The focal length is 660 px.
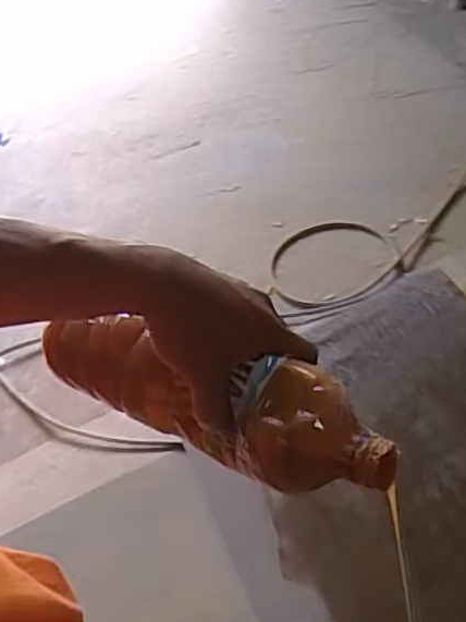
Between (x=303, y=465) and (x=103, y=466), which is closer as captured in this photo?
(x=303, y=465)

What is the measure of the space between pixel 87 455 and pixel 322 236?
918mm

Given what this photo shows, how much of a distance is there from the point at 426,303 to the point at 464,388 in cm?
14.5

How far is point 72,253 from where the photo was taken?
397 mm

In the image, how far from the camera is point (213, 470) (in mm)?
1425

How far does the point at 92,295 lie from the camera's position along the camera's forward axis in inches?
16.39

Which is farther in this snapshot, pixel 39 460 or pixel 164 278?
pixel 39 460

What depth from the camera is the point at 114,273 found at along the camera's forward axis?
40.7 centimetres

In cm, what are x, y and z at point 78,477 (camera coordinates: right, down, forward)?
(-34.9, 38.0, 155.2)

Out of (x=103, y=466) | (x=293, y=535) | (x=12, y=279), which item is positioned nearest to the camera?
(x=12, y=279)

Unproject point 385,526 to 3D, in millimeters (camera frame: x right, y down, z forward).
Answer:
(178, 250, 760)

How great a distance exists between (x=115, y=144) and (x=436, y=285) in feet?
5.971

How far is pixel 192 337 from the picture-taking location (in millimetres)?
435

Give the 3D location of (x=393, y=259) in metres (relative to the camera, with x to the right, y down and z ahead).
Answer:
(0.472, -0.150, 1.912)

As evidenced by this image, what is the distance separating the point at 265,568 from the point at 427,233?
1096mm

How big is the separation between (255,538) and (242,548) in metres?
0.033

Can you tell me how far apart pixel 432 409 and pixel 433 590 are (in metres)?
0.225

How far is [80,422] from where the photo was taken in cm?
171.4

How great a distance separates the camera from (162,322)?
0.430 m

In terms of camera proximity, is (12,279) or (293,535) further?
(293,535)

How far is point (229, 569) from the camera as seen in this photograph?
132.3 centimetres

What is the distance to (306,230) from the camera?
2005 millimetres

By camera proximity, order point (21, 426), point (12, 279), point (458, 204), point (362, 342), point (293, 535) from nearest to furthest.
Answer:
point (12, 279), point (293, 535), point (362, 342), point (21, 426), point (458, 204)
